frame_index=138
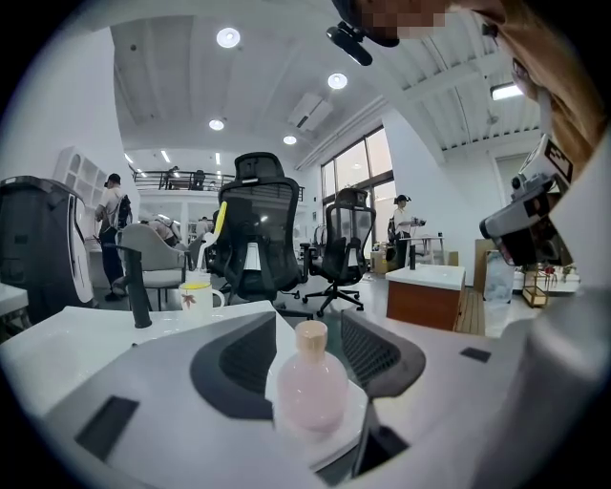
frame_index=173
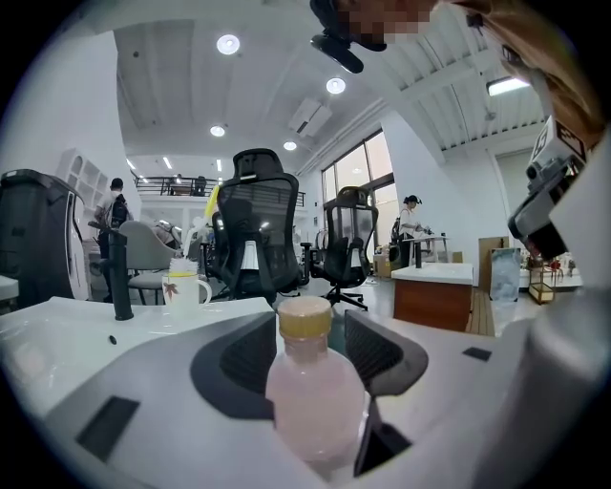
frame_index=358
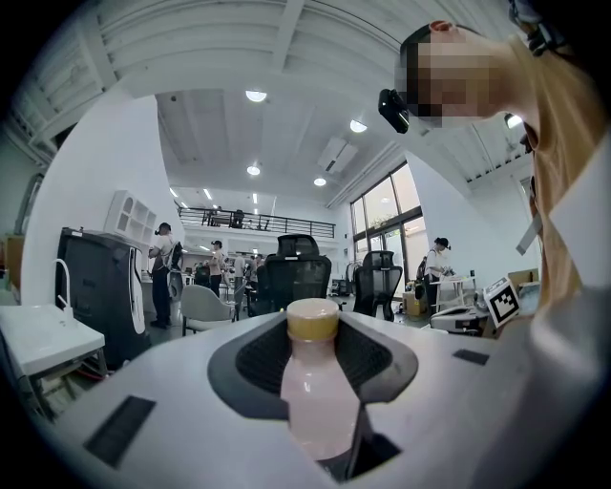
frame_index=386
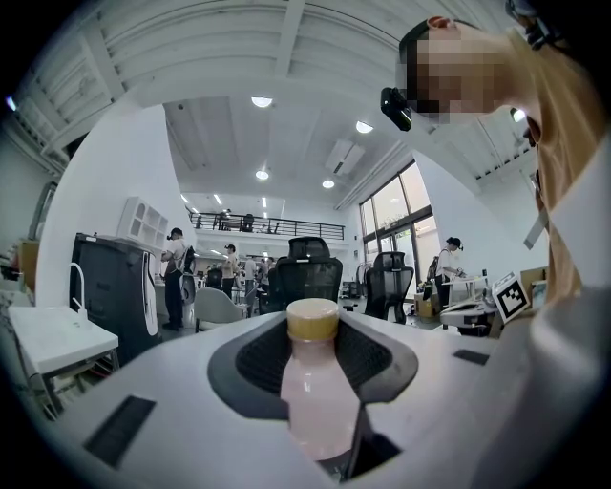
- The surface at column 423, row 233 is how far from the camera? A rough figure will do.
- I'd estimate 11 feet.
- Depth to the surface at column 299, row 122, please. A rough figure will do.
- Looks like 12 feet.
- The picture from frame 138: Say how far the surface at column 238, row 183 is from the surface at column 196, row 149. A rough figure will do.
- It's about 20 feet.
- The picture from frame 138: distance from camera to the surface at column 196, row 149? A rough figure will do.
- Depth: 13 feet.
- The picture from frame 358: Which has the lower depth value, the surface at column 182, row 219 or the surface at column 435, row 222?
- I'd say the surface at column 435, row 222.
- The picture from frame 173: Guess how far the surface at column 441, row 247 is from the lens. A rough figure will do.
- 7 feet or so.
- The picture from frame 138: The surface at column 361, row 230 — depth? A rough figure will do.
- I'd estimate 4 feet.
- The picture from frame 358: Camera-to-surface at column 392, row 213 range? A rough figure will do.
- 14 feet.
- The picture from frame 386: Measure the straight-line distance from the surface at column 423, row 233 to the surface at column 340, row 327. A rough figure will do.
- Best guess: 16 feet.
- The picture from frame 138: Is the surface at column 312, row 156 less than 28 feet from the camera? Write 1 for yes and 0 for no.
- 1
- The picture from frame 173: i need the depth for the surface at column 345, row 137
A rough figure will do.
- Depth: 13 feet.
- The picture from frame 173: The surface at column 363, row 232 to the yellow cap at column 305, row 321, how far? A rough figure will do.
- Somewhere around 4 feet.
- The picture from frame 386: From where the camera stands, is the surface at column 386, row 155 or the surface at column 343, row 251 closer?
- The closer one is the surface at column 386, row 155.
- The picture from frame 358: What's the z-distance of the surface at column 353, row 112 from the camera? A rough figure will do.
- Somewhere near 3 feet.
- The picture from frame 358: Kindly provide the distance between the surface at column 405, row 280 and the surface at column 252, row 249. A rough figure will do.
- I get 18 feet.
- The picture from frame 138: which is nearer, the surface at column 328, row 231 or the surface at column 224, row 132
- I'd say the surface at column 328, row 231.
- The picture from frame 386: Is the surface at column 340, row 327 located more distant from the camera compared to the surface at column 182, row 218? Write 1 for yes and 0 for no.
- 0
